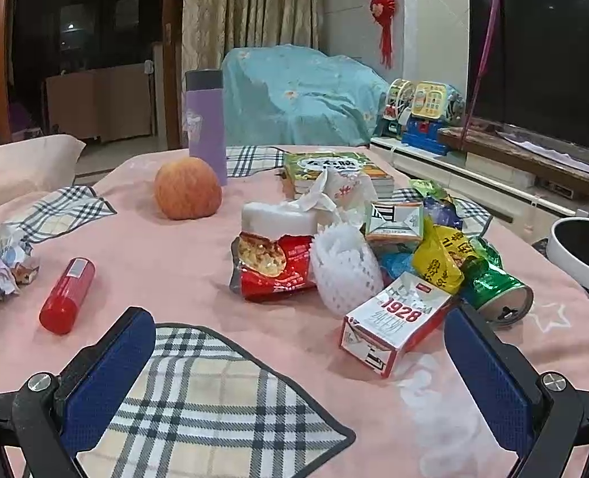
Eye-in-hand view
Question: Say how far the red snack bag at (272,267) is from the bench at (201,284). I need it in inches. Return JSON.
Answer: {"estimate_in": 2.9}

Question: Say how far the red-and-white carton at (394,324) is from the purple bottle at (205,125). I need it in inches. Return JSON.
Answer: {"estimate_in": 16.7}

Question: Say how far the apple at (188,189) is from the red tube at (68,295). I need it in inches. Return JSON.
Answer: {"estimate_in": 8.8}

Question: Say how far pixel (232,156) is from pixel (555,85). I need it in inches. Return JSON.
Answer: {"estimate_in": 49.5}

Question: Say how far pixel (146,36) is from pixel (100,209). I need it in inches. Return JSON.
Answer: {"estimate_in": 138.0}

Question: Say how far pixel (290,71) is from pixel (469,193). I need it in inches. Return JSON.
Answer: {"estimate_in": 50.5}

